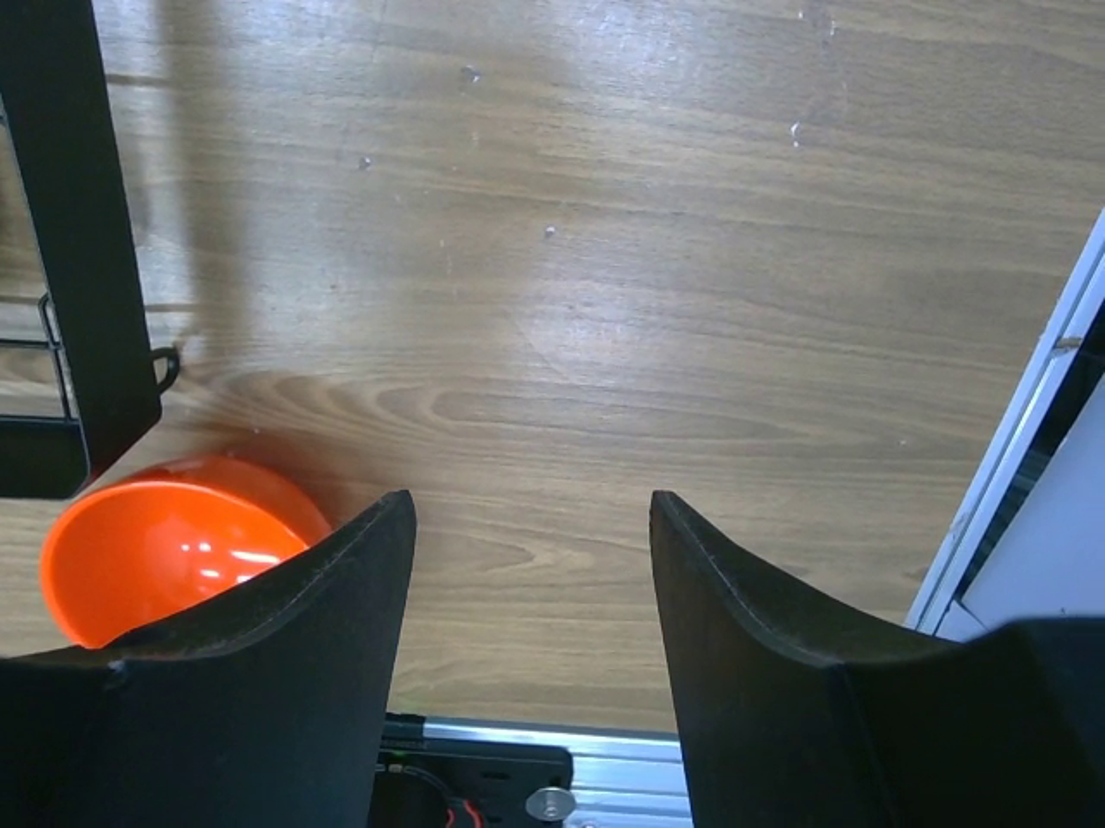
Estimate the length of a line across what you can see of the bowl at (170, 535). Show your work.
Physical size: about 9.8 cm
Edge pixels: (44, 594), (289, 481)
Size in pixels = sqrt((289 - 44)^2 + (594 - 481)^2) = 270 px
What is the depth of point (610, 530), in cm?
31.8
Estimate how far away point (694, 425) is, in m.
0.294
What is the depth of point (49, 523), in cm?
30.8
